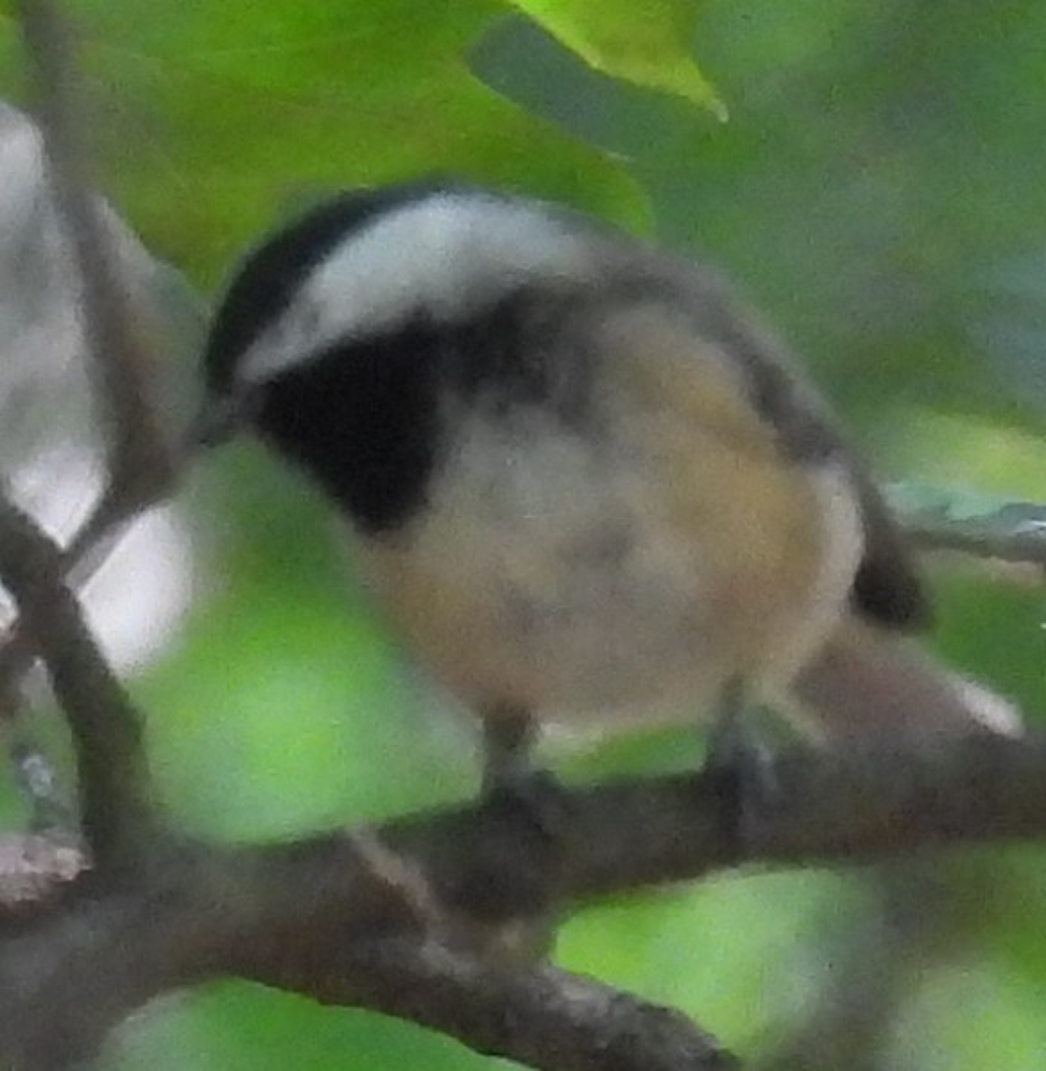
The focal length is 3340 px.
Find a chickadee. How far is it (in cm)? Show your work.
Location: (577, 470)
Opposite edges: (248, 262), (1007, 728)
Size in the image = sqrt((1007 - 248)**2 + (728 - 262)**2) = 891 px
Real size ~ 9.4 cm
Depth = focal length * real size / size in the image = 3340 * 9.4 / 891 = 35.2 cm
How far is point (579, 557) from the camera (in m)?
0.344
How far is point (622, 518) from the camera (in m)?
0.341
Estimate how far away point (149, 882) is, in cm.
28.2
